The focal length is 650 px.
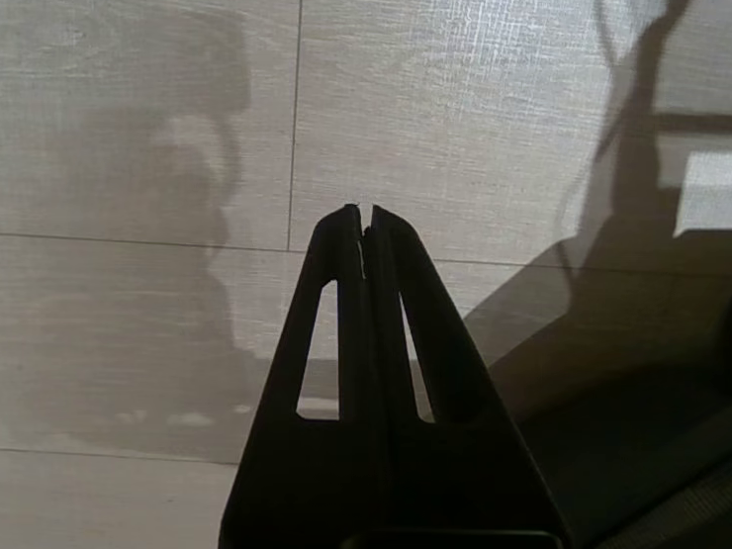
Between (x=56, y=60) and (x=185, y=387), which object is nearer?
(x=56, y=60)

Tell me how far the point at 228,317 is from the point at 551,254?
23.9 cm

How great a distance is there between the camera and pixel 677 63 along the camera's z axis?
42.0 centimetres

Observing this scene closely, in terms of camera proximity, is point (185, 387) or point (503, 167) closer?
point (503, 167)

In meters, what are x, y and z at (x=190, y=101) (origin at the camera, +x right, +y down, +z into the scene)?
(-0.114, -0.113, 0.405)

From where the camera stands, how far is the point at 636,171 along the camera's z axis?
45.0 cm

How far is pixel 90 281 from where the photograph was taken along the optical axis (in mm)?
455

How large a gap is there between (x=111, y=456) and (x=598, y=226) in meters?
0.423

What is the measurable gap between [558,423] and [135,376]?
1.072ft

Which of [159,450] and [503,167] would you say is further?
[159,450]

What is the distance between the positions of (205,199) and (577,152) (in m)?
0.253

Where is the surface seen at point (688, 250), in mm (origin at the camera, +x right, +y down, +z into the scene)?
(229, -18, 479)

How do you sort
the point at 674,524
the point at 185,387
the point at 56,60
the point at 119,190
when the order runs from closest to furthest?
1. the point at 674,524
2. the point at 56,60
3. the point at 119,190
4. the point at 185,387

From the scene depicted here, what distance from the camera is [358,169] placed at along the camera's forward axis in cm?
43.4

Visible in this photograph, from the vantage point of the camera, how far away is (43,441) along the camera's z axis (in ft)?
1.683

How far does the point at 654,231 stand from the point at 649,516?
8.62 inches

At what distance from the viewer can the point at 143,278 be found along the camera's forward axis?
457 mm

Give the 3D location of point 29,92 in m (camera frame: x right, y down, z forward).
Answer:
(-0.219, -0.119, 0.395)

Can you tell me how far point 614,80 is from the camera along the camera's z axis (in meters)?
0.422

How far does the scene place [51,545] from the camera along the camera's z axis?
558 millimetres

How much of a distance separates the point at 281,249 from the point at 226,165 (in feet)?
0.235

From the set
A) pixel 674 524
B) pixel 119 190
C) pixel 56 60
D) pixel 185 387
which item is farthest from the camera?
pixel 185 387

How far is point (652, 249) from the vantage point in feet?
1.563
